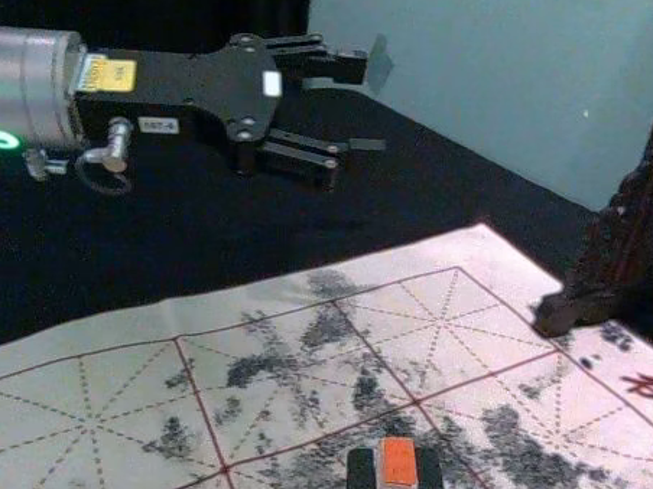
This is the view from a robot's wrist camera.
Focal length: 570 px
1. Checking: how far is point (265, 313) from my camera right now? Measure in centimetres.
roughly 34.9 centimetres
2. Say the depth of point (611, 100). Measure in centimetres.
roughly 43.6 centimetres
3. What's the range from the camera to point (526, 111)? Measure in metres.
roughly 0.518 metres
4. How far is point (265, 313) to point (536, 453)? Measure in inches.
roughly 6.9 inches
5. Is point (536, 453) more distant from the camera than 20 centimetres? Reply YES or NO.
YES
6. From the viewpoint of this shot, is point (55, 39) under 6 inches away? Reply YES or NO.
NO
